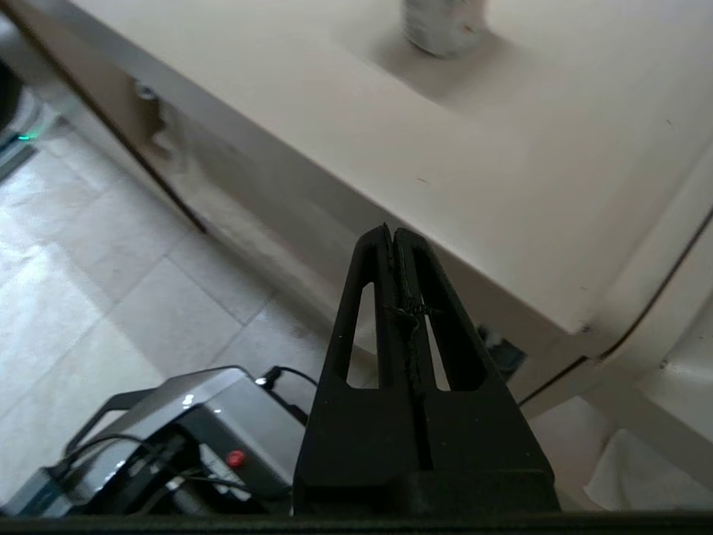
Input: Where along the depth axis is point x=642, y=273, counting from the camera?
A: 3.7 in
B: 7.9 in
Output: B
Input: Of the two, point x=136, y=148 and the cup @ x=444, y=29, which is closest to the camera?
A: point x=136, y=148
B: the cup @ x=444, y=29
Output: B
Input: From where this photo was taken, how far away is point x=16, y=339?
A: 80.6 in
B: 53.6 in
Output: B
Input: Which one's further back, point x=307, y=22 or point x=446, y=124?
A: point x=307, y=22
B: point x=446, y=124
Output: A
